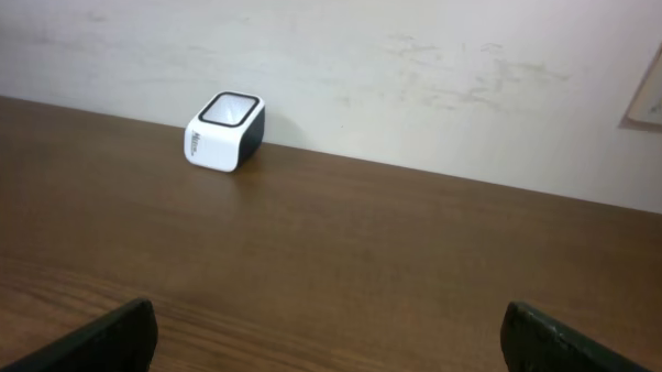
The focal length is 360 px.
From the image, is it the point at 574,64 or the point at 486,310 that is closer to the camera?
the point at 486,310

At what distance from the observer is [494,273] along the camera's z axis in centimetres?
39.9

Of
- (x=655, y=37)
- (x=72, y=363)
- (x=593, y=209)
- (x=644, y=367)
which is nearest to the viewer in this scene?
(x=72, y=363)

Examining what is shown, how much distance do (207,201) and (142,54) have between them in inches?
13.83

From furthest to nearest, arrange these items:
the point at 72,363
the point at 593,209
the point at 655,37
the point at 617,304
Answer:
1. the point at 593,209
2. the point at 655,37
3. the point at 617,304
4. the point at 72,363

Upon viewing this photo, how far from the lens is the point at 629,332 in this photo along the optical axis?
342 mm

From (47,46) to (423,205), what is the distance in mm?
738

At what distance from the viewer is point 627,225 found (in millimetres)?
537

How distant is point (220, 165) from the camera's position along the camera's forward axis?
53.4 centimetres

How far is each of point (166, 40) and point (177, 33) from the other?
1.00 inches

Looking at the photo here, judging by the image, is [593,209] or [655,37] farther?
[593,209]

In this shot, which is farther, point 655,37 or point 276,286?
point 655,37

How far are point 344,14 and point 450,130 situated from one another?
0.248 m

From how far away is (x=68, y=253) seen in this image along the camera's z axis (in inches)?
13.78

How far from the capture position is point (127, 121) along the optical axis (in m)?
0.675

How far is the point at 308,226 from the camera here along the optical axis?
43.9cm

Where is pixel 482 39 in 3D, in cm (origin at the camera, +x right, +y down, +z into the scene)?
(22.0, -21.4, 51.9)

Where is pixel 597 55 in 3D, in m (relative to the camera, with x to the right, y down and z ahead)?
(0.375, -0.183, 0.500)

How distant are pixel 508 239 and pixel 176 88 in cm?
59.7

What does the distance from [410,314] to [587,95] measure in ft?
1.447

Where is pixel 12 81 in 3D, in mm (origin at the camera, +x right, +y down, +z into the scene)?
(-641, -209, 707)

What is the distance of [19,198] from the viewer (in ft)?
1.380

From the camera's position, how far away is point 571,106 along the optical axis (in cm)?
53.7
